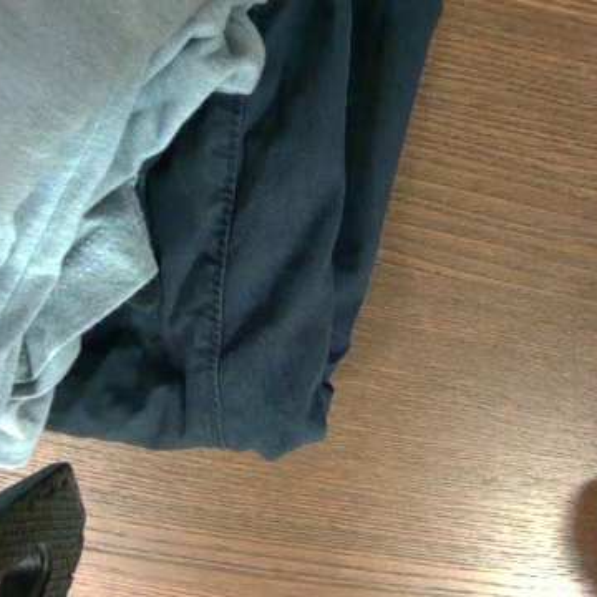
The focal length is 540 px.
- If the image were rotated by four quarter turns, would the grey garment near (x=0, y=106) sit on the right or left?
- left
- In a list sorted by decreasing x-coordinate, would an object exactly at the image centre come before or after the grey garment near (x=0, y=106)?
- before
